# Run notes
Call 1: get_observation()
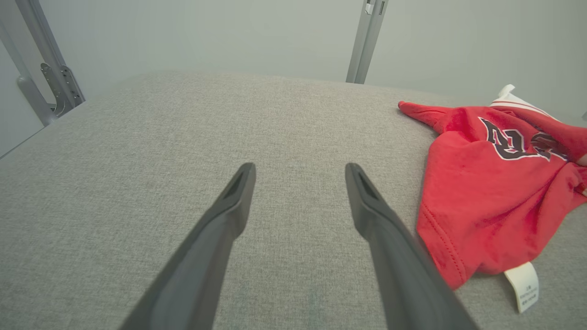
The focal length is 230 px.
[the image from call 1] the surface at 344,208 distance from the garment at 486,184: 145 mm
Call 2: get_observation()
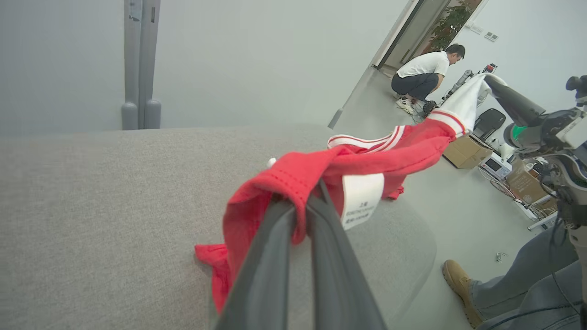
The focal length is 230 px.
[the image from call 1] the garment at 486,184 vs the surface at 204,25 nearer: the garment at 486,184
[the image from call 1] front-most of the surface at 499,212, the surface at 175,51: the surface at 499,212
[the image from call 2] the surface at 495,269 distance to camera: 1220 mm
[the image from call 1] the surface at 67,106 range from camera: 767 mm
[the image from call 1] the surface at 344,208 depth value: 201 mm
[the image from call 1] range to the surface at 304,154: 249 mm
